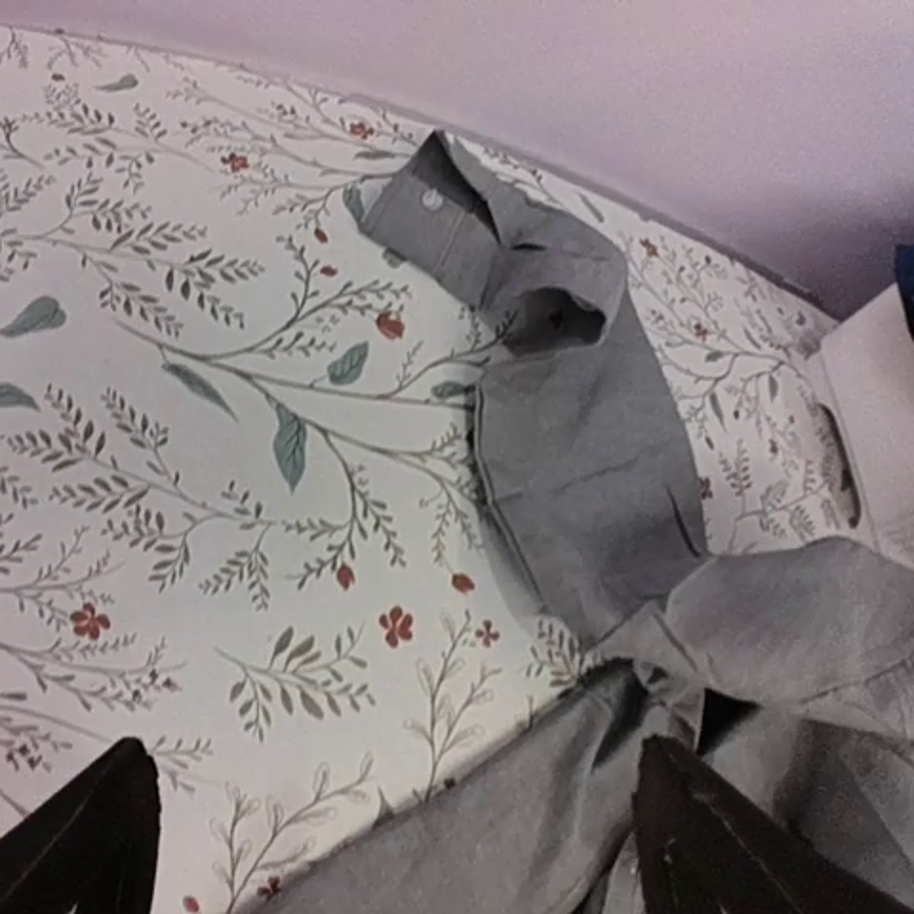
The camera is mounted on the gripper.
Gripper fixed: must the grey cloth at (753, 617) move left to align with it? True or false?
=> true
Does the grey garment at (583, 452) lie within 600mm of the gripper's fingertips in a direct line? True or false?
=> true
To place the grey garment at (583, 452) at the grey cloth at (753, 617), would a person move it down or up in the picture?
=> down
